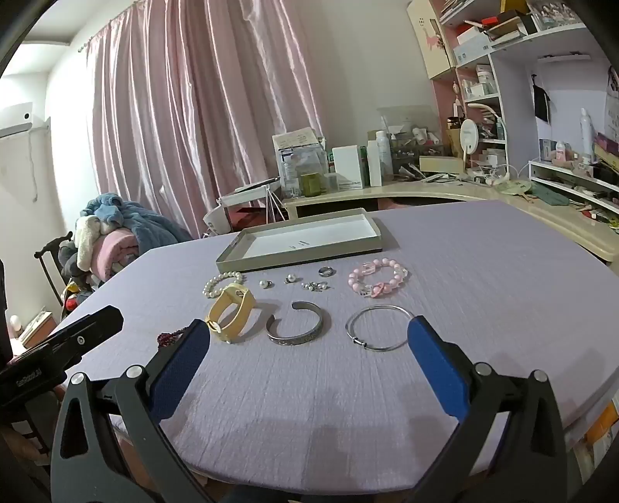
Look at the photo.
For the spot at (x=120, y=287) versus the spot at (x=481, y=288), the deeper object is the spot at (x=120, y=287).
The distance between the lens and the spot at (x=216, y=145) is 117.2 cm.
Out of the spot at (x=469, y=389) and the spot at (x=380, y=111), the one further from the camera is the spot at (x=380, y=111).
